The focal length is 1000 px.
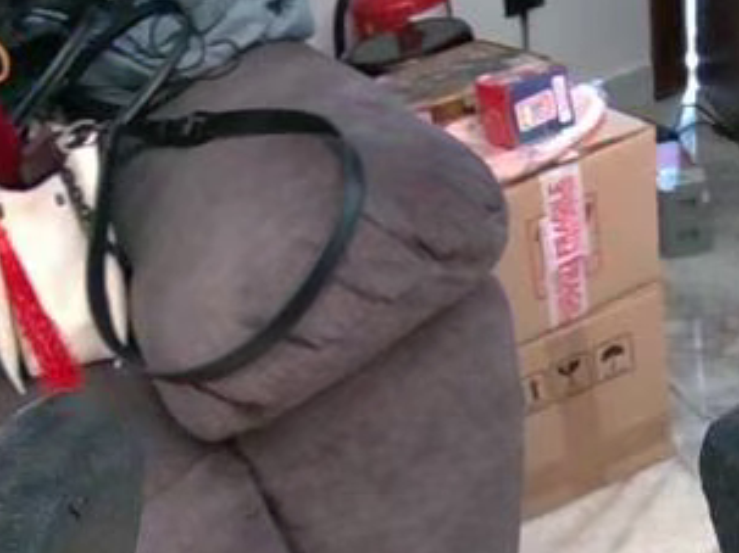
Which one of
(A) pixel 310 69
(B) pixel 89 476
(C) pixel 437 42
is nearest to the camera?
(B) pixel 89 476

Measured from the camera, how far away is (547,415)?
1101 millimetres

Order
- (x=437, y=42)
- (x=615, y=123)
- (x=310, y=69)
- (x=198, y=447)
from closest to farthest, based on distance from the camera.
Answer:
(x=198, y=447) < (x=310, y=69) < (x=615, y=123) < (x=437, y=42)

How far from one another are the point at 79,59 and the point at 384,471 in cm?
46.0

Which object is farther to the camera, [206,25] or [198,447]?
[206,25]

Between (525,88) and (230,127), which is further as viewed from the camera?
(525,88)

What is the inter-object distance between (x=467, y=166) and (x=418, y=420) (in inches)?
7.95

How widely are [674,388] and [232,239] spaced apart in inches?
31.48

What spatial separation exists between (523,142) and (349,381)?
1.229 ft

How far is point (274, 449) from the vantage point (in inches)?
28.95

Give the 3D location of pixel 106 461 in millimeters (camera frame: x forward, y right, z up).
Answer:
(85, -23, -16)

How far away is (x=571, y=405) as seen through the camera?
43.58 inches

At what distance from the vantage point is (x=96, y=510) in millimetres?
81

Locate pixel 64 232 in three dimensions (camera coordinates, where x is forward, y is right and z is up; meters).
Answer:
(0.761, -0.236, 0.033)

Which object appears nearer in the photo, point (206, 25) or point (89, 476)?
point (89, 476)

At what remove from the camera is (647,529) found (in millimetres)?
1114

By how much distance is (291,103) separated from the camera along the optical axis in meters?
0.811

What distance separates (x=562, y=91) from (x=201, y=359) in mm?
512

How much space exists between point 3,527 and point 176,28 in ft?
3.024

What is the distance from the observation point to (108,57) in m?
0.922

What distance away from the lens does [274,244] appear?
2.226 feet

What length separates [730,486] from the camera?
0.094m

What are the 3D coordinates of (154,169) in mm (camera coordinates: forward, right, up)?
(869, -189, 92)
